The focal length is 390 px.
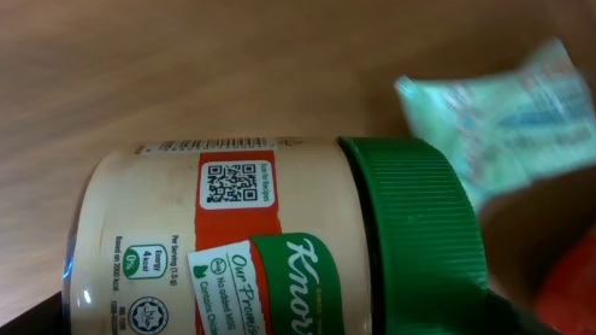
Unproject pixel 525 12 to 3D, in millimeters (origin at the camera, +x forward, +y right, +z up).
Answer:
(270, 156, 106)

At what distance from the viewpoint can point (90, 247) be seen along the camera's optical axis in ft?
0.23

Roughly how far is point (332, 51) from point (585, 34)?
0.612 ft

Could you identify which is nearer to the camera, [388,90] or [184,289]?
[184,289]

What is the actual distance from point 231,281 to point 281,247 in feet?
0.04

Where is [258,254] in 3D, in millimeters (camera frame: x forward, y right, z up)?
(72, -7, -16)

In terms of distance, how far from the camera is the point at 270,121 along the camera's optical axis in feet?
0.74

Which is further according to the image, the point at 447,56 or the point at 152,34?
the point at 447,56

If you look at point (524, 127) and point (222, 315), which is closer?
point (222, 315)

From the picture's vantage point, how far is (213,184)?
0.08 metres

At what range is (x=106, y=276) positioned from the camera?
0.07m

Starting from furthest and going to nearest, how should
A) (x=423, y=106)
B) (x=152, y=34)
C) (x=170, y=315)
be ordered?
(x=423, y=106) → (x=152, y=34) → (x=170, y=315)

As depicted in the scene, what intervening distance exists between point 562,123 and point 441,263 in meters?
0.24

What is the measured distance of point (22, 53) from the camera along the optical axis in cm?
20.0

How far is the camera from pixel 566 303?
22.6 centimetres

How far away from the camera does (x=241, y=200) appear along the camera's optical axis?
76 millimetres

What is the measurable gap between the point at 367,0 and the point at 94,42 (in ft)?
0.54

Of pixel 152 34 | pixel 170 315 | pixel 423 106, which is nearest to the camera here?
pixel 170 315

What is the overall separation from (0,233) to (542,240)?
0.31m

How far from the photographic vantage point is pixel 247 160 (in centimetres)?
8.4

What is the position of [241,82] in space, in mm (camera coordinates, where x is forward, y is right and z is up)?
(224, -33, 49)

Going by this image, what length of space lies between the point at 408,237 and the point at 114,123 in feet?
0.59

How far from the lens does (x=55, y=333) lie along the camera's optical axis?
7.0cm
